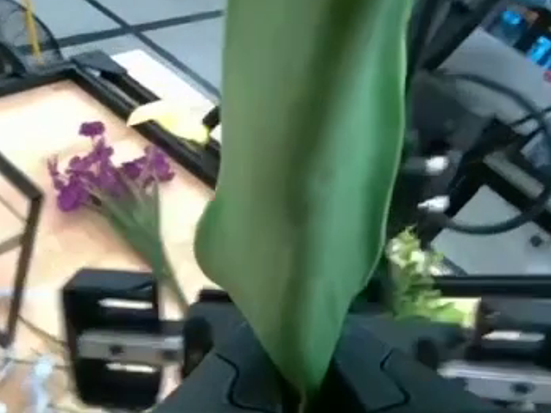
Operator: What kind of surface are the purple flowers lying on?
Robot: A light wood-coloured surface
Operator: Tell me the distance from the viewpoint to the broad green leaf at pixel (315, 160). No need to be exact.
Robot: I'd estimate 7 cm.
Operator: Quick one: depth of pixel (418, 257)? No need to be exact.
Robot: 51 cm, roughly.
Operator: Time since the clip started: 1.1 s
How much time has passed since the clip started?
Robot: 1.1 s
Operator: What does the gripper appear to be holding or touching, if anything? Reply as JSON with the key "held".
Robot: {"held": "broad green leaf"}
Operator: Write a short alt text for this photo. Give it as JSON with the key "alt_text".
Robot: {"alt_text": "Close view from a gripper camera of a broad green leaf, with purple flowers on a light tabletop and black equipment around it"}
